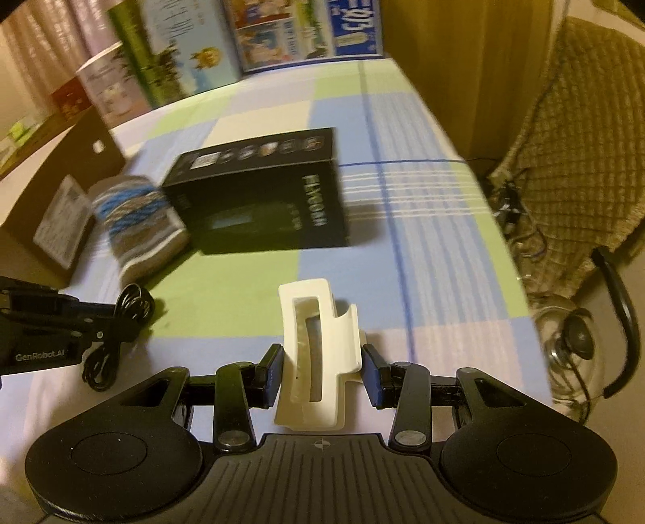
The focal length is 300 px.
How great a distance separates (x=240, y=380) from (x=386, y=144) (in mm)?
293

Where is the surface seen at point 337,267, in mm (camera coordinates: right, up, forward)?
(11, 8, 222)

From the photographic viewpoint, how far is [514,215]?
0.517 metres

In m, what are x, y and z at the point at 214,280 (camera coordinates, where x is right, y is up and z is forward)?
(-0.087, -0.001, 0.232)

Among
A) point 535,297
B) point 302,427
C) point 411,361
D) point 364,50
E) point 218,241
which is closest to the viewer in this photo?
point 302,427

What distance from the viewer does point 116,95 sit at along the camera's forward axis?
1.454 ft

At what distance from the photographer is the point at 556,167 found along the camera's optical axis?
0.502m

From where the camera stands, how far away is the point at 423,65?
21.67 inches

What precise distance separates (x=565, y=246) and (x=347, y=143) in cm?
57.3

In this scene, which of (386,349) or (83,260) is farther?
(83,260)

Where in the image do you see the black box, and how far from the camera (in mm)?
(262, 198), 194 mm

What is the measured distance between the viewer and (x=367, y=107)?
35.0cm

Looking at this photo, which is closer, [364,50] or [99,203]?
[99,203]

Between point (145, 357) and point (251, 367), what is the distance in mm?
154

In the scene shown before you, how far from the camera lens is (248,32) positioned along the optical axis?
0.419 meters

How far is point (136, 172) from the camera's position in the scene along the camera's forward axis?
1.179 feet

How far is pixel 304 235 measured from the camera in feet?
0.730

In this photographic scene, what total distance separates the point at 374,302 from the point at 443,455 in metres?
0.154
